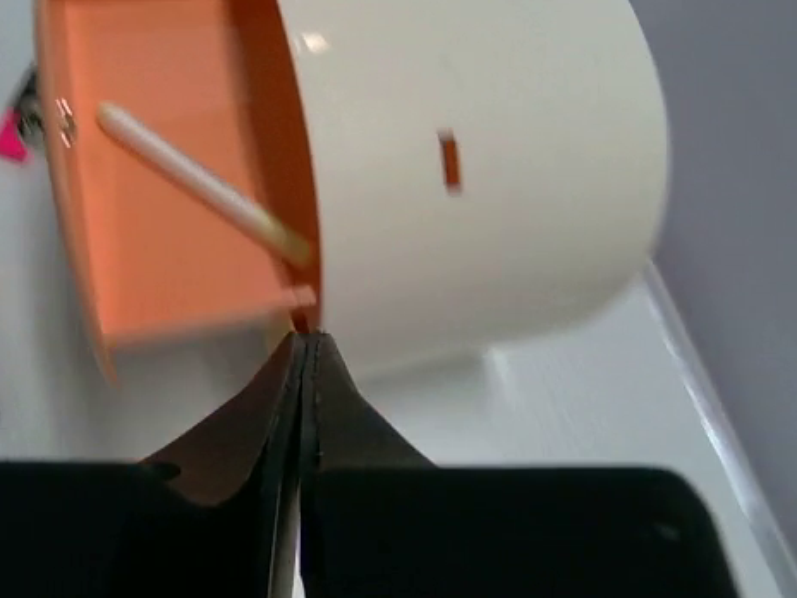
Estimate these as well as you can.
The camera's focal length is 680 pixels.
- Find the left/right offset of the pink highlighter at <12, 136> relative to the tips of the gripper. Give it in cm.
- That's 23.3 cm left.
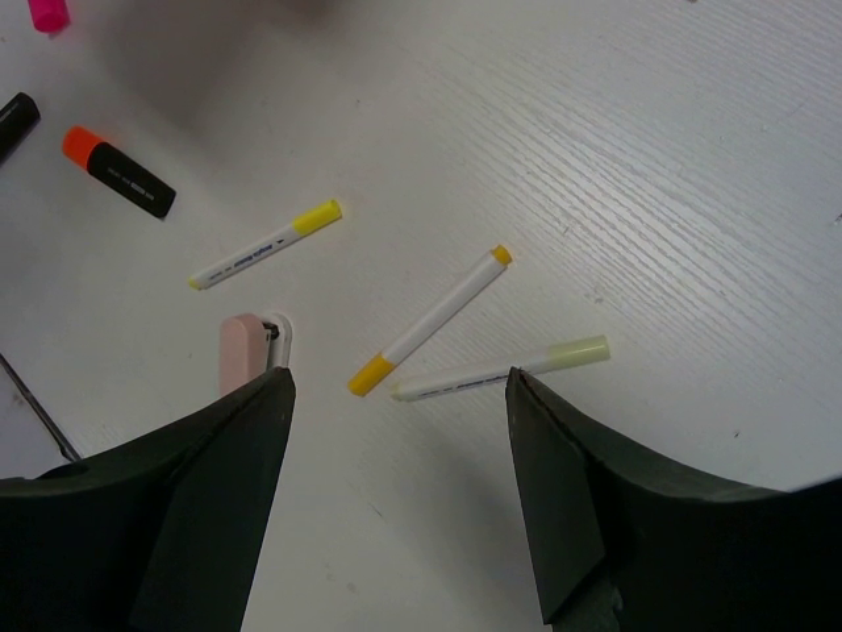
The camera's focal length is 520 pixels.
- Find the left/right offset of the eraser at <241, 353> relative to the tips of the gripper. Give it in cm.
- That's 9.9 cm left.
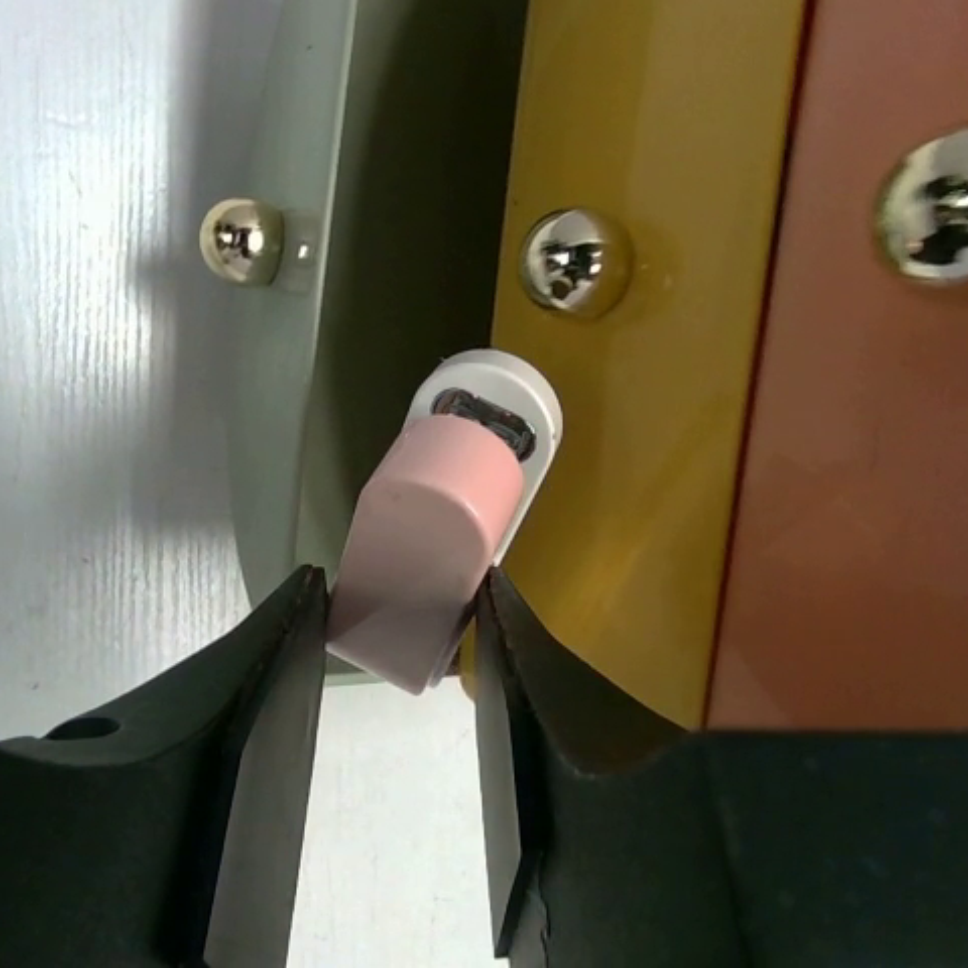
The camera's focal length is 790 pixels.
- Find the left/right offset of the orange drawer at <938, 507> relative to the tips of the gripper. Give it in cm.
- That's 7.5 cm right.
